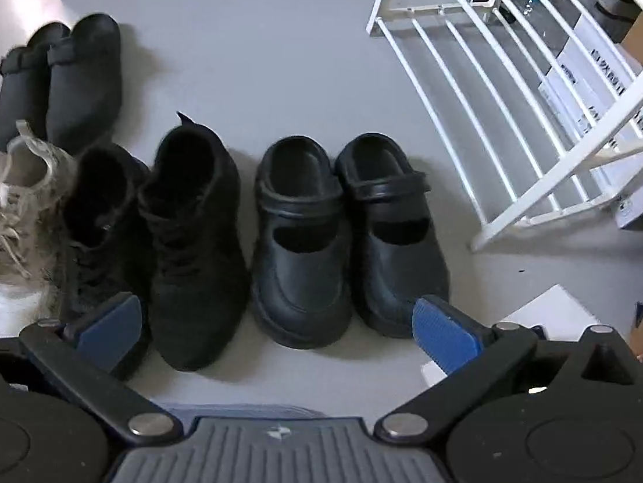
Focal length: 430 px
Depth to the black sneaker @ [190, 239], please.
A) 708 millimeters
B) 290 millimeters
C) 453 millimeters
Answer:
C) 453 millimeters
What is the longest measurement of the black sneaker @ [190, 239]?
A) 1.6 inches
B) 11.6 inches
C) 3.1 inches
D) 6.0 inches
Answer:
B) 11.6 inches
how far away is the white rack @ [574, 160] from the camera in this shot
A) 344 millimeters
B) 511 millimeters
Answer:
A) 344 millimeters
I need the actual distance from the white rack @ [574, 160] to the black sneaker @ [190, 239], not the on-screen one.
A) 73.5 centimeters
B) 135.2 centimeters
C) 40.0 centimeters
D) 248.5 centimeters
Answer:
C) 40.0 centimeters
